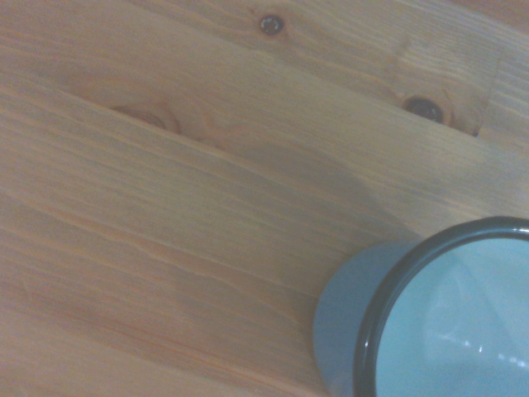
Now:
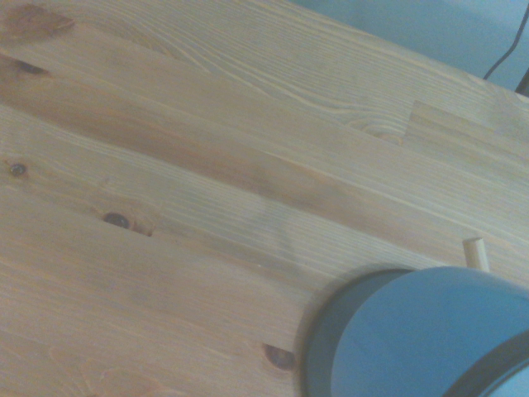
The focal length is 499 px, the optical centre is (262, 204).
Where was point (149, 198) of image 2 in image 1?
[470, 76]
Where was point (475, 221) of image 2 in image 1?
out of view
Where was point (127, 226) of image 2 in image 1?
[441, 119]
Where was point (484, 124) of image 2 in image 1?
out of view
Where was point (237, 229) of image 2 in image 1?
out of view
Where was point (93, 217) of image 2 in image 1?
[390, 103]
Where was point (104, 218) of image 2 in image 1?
[406, 106]
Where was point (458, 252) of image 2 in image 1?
out of view
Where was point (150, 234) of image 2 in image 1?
[475, 133]
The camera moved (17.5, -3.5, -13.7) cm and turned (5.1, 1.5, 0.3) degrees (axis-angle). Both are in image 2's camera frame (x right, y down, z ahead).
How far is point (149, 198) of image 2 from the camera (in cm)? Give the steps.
Match in image 1: (470, 76)
Lens distortion: small
Without the rotation = (470, 76) rotated by (-5.1, -1.5, -0.3) degrees = (451, 122)
Disparity in x = 451 - 149 = 302 px
Pixels from centre = 451 - 262 = 189 px
Depth = (focal length * move right - pixels from centre * move ahead) / disparity = (499 * 17.5 - 189 * (-13.7)) / 302 = (8732.5 - (-2589.3)) / 302 = 11321.8 / 302 = 37.5 cm
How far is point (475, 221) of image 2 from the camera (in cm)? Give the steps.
Match in image 1: out of view, so can't triangulate
Estimated depth ≈ 41.5 cm
